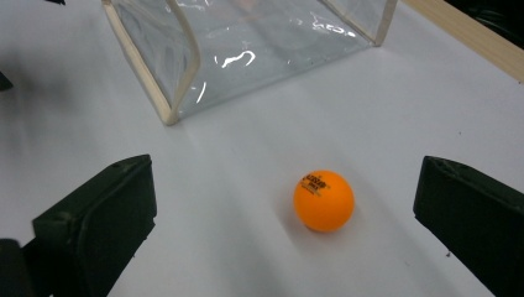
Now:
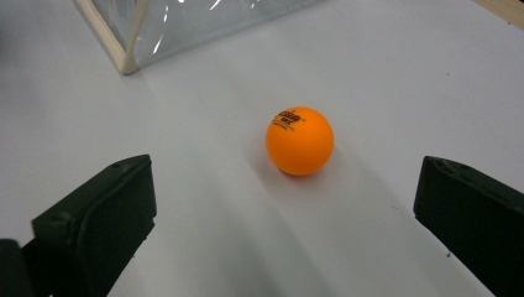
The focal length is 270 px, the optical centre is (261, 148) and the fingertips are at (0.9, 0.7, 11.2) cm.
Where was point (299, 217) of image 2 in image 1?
[322, 270]
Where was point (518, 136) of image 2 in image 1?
out of view
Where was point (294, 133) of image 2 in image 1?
[320, 198]
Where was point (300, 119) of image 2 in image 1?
[326, 186]
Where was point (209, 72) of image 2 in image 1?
[242, 125]
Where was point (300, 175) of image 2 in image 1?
[324, 231]
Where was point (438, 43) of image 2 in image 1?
[451, 102]
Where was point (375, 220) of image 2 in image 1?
[389, 276]
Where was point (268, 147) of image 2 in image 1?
[296, 206]
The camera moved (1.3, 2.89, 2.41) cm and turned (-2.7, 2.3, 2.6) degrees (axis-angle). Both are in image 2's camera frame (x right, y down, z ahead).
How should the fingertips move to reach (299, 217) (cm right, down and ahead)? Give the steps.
Match in image 1: (322, 270)
Lens distortion: small
Corrected for the turn = (322, 270) rotated by (2.7, -2.3, -2.6) degrees = (315, 251)
Parallax in y = 251 - 217 = 34 px
Pixels from centre = 251 - 148 = 103 px
Depth = (focal length * move down - pixels from centre * move ahead) / parallax = (270 * 2.89 - 103 * 2.41) / 34 = (780.3 - 248.23) / 34 = 532.07 / 34 = 15.6 cm
Right of the camera = (x - centre x) * depth / focal length = (299 - 261) * 15.6 / 270 = 2.2 cm
Down from the camera = (y - centre y) * depth / focal length = (217 - 148) * 15.6 / 270 = 4.0 cm
From the fingertips = (right, down, depth) - fingertips = (2.2, 4.0, 15.6) - (0.9, 0.7, 11.2) = (1.3, 3.3, 4.4) cm
Between the fingers? no
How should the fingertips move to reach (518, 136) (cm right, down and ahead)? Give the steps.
Match in image 1: out of view, so can't triangulate
Depth by eye ~ 19.2 cm
Right of the camera ~ 18.5 cm
Down from the camera ~ -0.8 cm
From the fingertips = (right, down, depth) - fingertips = (18.5, -0.8, 19.2) - (0.9, 0.7, 11.2) = (17.6, -1.5, 8.0) cm
Between the fingers? no
